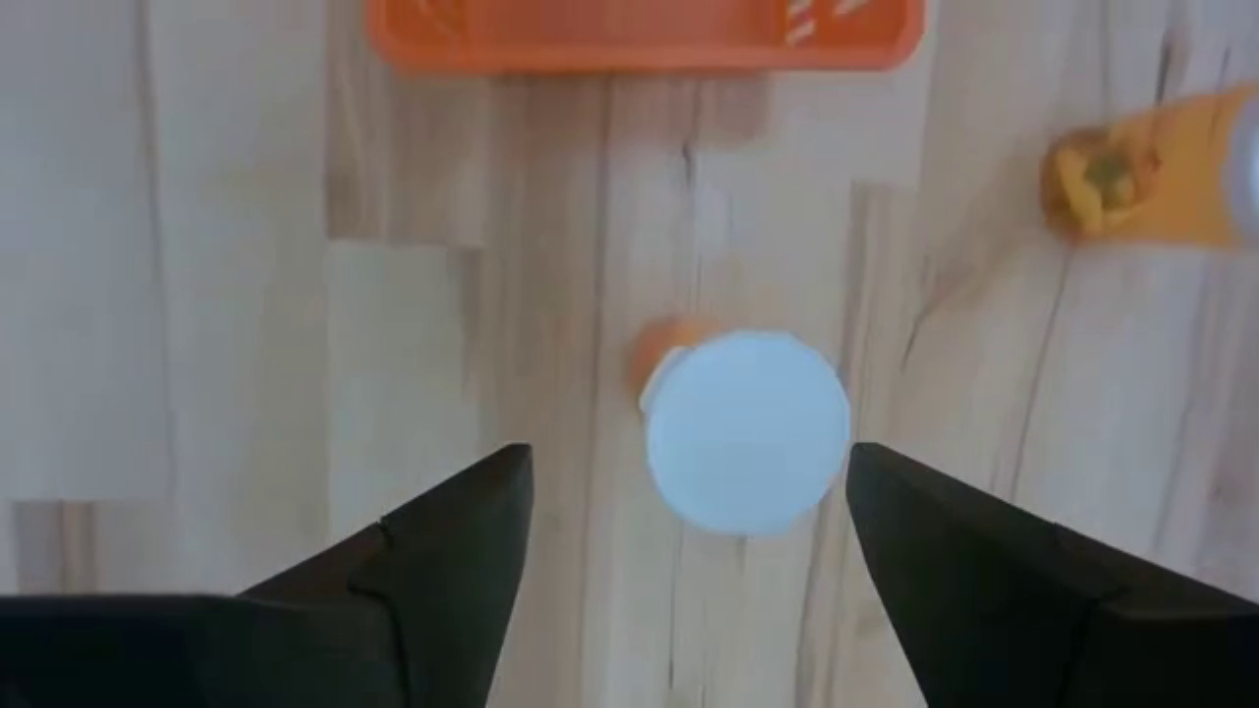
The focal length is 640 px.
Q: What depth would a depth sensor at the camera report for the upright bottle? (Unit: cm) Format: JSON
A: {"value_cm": 13.3}
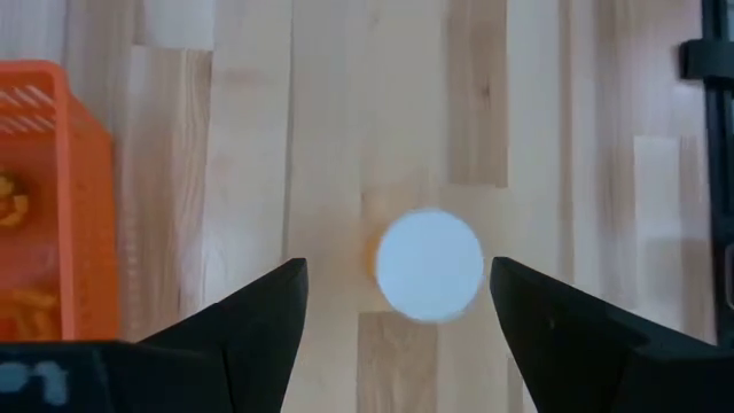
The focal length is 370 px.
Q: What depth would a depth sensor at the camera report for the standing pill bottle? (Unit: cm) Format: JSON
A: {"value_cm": 15.1}
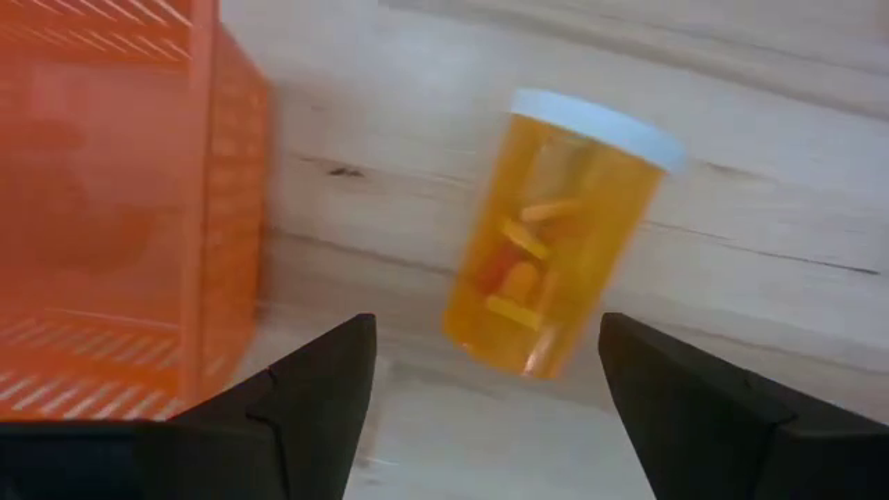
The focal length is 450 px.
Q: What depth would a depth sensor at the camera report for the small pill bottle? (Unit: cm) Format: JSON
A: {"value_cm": 13.4}
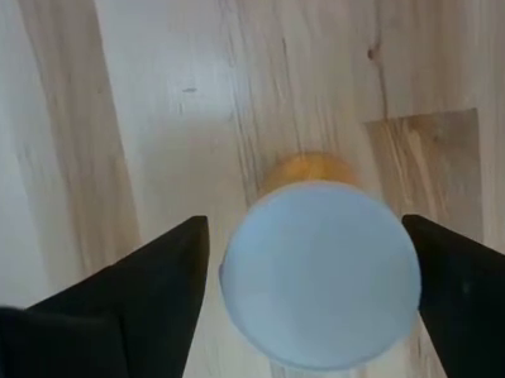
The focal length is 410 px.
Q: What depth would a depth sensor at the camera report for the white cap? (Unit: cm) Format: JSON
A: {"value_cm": 8.7}
